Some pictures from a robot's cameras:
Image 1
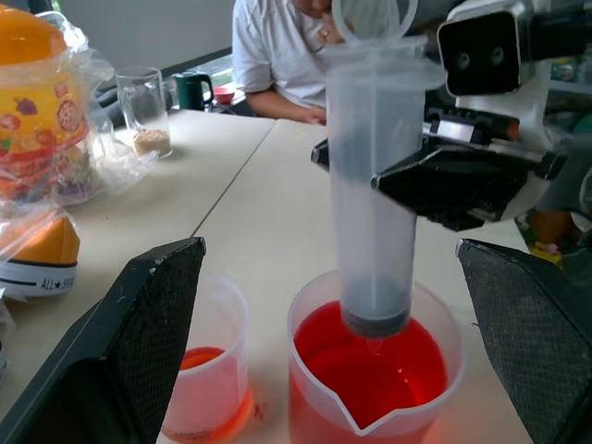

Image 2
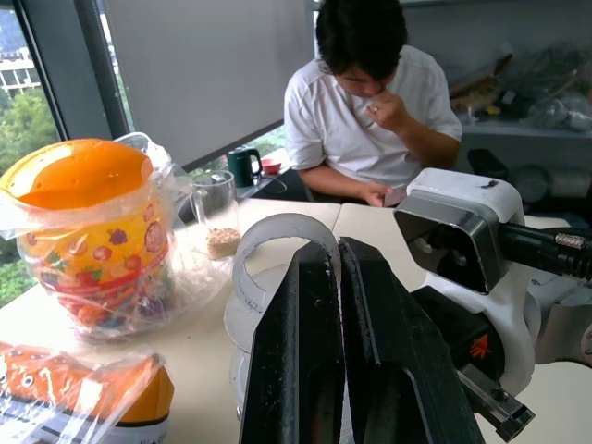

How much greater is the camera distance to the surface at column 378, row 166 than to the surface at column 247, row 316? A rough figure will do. 94 cm
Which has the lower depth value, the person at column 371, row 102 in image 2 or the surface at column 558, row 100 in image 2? the person at column 371, row 102 in image 2
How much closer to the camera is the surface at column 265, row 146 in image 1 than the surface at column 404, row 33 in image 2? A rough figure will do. 20 cm
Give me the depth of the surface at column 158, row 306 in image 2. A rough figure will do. 44 cm
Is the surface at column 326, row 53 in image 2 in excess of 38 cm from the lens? yep
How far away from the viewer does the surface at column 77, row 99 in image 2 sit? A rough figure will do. 97 cm
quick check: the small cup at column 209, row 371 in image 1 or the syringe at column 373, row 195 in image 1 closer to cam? the syringe
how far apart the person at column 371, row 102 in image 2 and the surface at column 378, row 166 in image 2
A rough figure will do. 18 cm
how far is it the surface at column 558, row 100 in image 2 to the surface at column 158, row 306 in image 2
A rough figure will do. 152 cm
